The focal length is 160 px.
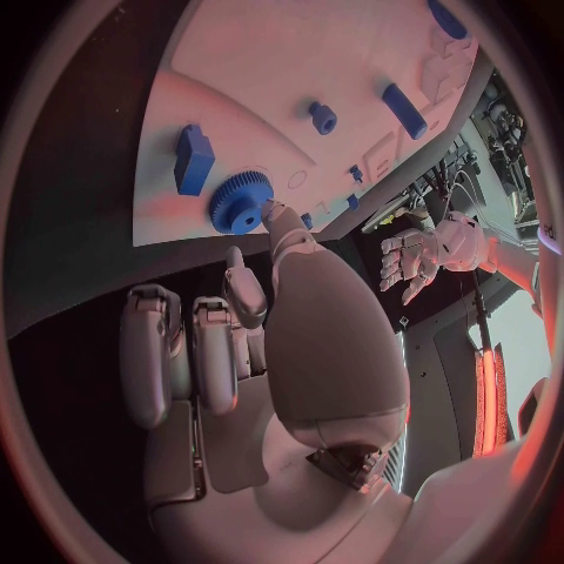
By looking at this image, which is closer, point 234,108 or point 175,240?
point 234,108

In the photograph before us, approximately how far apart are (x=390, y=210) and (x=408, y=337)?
178.8cm

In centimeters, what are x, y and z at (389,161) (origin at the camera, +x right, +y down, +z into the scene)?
(18.9, -16.5, 19.9)

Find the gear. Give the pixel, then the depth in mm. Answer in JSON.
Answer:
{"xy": [240, 201], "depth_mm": 120}

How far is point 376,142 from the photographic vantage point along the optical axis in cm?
15.5

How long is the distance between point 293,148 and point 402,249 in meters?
0.334

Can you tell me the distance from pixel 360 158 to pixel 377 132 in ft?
0.134

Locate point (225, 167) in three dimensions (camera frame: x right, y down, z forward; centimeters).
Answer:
(-3.9, -6.6, 9.9)

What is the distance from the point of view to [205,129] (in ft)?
0.220

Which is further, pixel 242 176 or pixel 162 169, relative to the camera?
pixel 242 176

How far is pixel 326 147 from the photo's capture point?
0.115 meters

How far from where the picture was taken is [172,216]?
11.0cm

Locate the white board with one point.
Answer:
[354,72]

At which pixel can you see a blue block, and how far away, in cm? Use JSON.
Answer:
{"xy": [193, 159], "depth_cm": 5.7}

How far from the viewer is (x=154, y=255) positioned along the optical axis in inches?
5.43

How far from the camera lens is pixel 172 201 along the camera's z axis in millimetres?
97

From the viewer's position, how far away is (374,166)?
0.195 metres

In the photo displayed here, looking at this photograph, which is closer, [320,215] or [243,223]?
[243,223]

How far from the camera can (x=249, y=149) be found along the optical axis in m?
0.096
